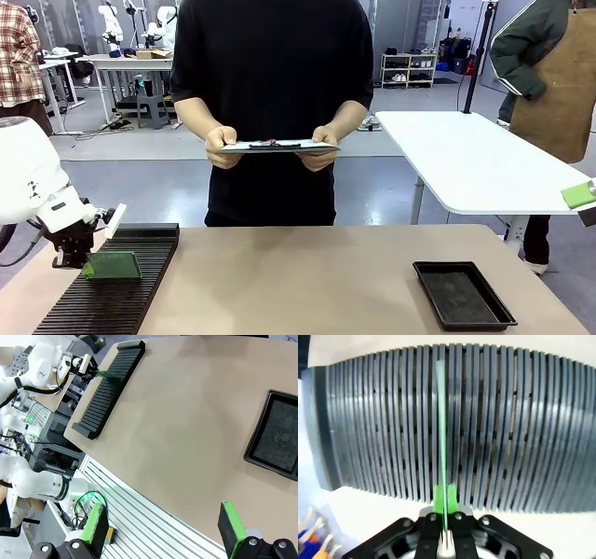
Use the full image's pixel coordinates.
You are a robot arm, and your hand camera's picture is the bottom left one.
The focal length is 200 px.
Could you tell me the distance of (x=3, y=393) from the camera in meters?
0.648

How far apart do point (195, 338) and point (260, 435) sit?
0.471 meters

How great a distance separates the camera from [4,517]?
1.873 metres

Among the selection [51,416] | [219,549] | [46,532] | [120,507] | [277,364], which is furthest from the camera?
[51,416]

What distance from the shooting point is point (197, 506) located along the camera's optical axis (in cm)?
47.1

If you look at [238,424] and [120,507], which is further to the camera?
[120,507]

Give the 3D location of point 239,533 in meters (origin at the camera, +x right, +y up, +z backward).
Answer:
(0.048, -0.047, -0.094)

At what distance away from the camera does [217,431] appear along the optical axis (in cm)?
50.4

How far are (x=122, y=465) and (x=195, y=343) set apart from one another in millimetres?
515

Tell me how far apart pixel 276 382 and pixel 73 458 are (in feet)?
8.662

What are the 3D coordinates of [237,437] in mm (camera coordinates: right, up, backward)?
(220, 24, -463)

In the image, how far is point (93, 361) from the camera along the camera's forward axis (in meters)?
0.763

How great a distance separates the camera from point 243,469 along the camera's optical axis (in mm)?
430

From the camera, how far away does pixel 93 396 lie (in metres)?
0.922

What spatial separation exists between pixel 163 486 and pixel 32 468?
67.30 inches

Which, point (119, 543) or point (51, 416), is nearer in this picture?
point (119, 543)

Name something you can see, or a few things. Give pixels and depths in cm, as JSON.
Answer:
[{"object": "rack", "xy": [109, 387], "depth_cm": 86.3}, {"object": "table", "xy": [201, 424], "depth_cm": 54.3}, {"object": "PCB", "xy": [103, 374], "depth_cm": 84.8}, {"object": "tray", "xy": [291, 397], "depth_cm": 37.8}]

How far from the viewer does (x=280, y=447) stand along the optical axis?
0.381 metres
